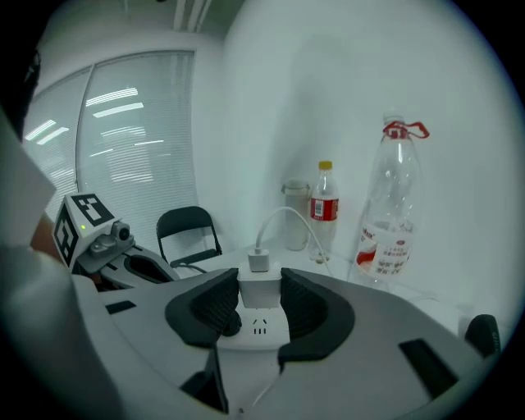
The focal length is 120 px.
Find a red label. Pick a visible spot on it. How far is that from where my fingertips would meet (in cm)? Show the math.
Where the fingertips would meet: pixel (254, 266), depth: about 10.7 cm
Red label: pixel (321, 209), depth: about 24.8 cm
Ahead = object depth - fingertip depth = 24.8 - 10.7 = 14.1 cm
Right of the fingertips: about 13.3 cm
Down from the fingertips: about -5.1 cm
Total distance = sqrt(ahead^2 + right^2 + down^2) = sqrt(14.1^2 + 13.3^2 + (-5.1)^2) = 20.0 cm
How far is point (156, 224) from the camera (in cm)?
85.5
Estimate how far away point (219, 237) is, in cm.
105.8
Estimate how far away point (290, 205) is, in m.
0.328
